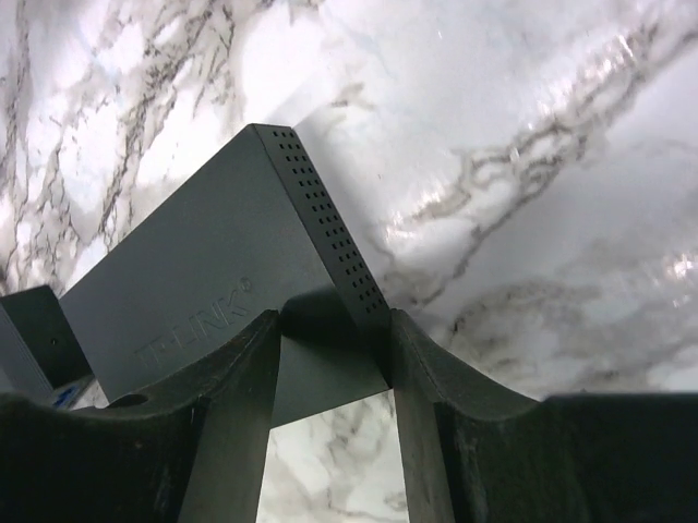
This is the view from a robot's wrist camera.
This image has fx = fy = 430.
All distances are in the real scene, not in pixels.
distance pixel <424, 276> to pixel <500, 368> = 41 mm.
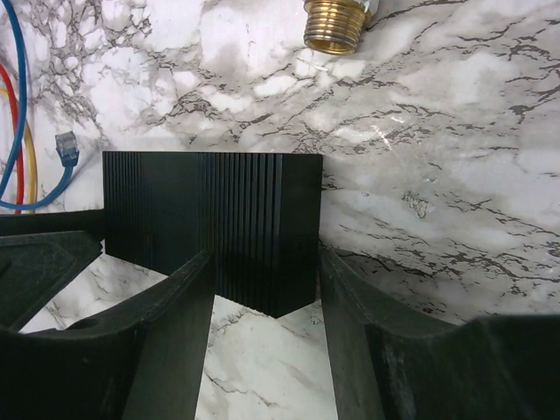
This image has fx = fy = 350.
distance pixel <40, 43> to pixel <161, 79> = 200 mm.
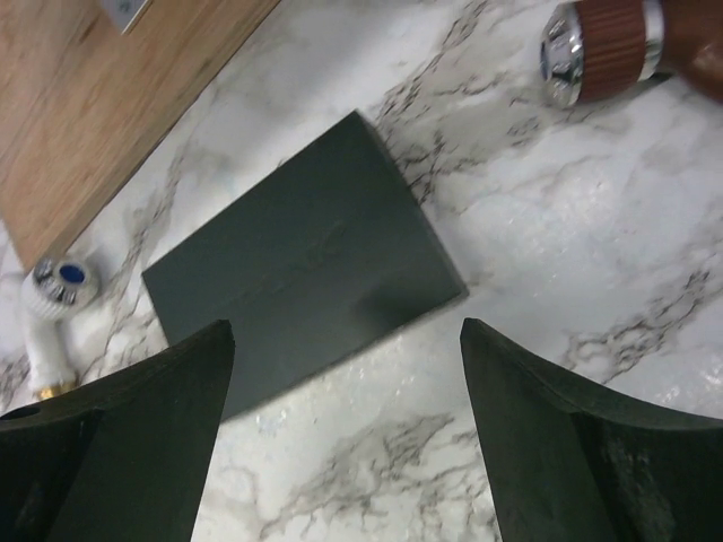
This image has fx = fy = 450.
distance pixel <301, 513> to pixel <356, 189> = 178 mm.
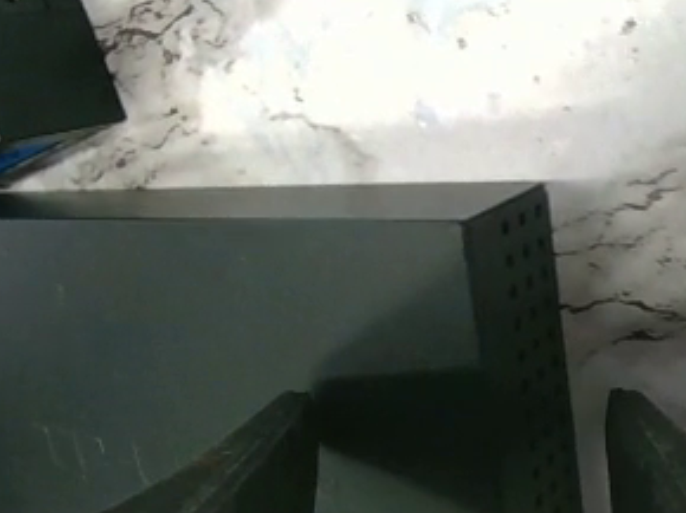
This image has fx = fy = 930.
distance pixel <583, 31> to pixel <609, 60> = 6 mm.
